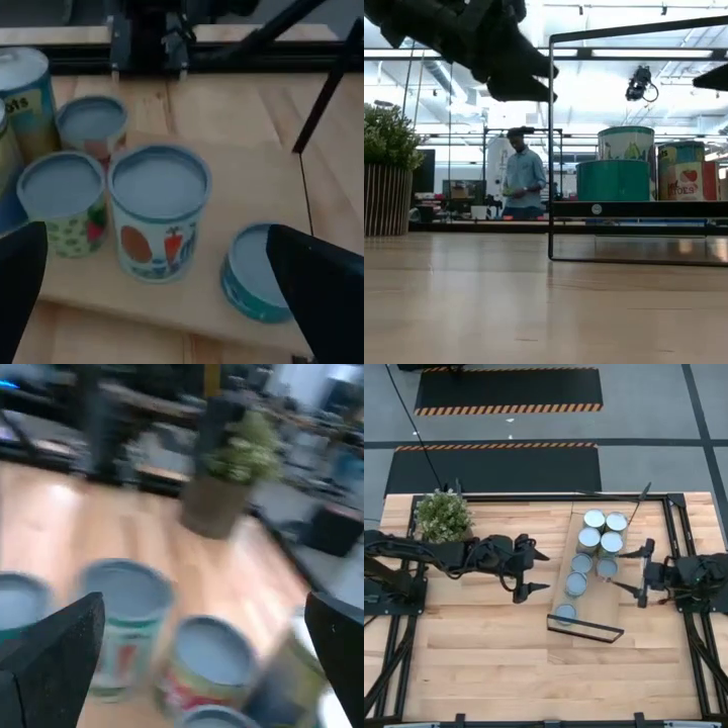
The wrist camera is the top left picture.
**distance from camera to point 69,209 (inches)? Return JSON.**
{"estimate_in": 8.8}

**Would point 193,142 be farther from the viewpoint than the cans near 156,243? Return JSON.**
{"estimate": true}

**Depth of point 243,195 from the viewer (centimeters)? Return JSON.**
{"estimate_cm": 31.5}

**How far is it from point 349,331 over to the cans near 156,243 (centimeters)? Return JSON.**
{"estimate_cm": 14.0}

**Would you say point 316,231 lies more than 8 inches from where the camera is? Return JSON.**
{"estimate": true}

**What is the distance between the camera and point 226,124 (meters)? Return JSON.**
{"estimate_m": 0.460}

